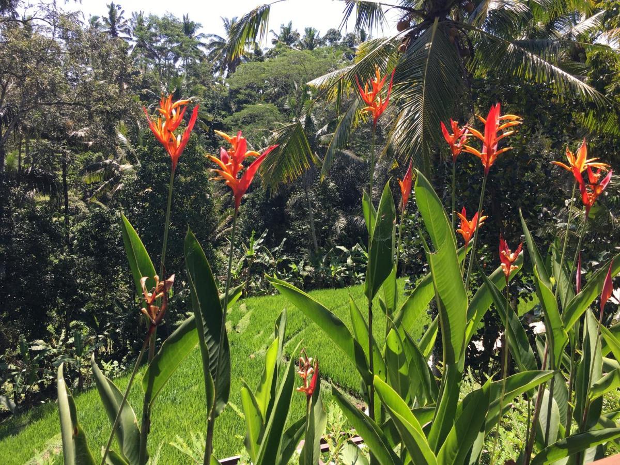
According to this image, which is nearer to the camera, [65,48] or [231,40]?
[231,40]

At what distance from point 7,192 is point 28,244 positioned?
1378mm

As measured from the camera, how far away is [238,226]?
16.3 meters

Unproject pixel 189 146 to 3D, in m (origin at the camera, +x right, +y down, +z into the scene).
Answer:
(-2.48, -1.76, 9.46)

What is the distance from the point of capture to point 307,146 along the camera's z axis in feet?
14.0

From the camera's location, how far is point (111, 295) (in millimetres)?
9539

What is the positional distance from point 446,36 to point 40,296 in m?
8.39

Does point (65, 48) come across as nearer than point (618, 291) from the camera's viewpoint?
No

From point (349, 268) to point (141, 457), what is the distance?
12412 millimetres

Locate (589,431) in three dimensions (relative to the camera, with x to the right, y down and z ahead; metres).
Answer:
(0.52, 0.37, 0.85)

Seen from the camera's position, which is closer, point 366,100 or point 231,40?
point 366,100

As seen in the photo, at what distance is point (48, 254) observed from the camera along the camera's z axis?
8.92 meters

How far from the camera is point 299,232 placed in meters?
15.3

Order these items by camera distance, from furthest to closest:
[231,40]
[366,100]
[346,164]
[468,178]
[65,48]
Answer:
[346,164] > [65,48] > [231,40] > [468,178] > [366,100]

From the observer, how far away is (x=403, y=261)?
3197 millimetres

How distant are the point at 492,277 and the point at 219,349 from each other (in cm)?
90

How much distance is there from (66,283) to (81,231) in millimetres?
1046

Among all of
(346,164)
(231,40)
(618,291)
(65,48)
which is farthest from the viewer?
(346,164)

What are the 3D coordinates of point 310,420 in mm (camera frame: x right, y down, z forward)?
(1, 345, 840)

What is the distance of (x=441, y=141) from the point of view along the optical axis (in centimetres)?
376

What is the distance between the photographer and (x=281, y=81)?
64.2 feet

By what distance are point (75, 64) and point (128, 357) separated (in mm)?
6211

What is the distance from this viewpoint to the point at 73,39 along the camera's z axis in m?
9.45
